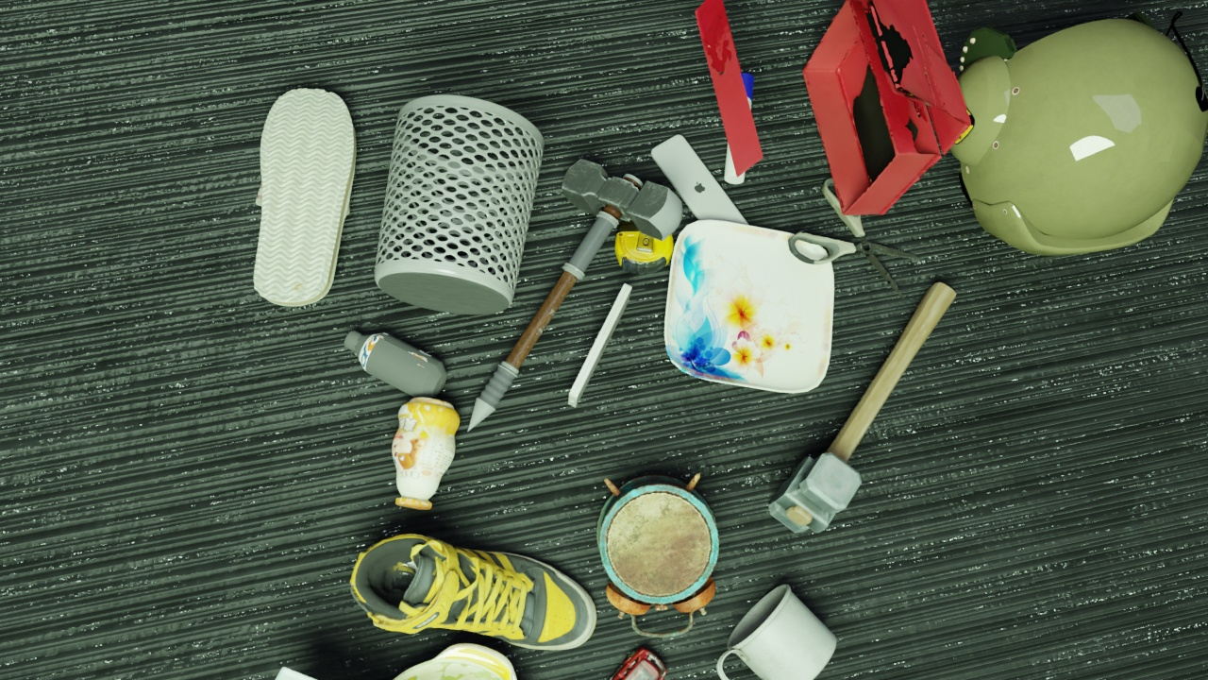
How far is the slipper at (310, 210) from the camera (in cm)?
95.4
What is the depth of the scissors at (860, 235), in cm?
98.7
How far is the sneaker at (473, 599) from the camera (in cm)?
81.1
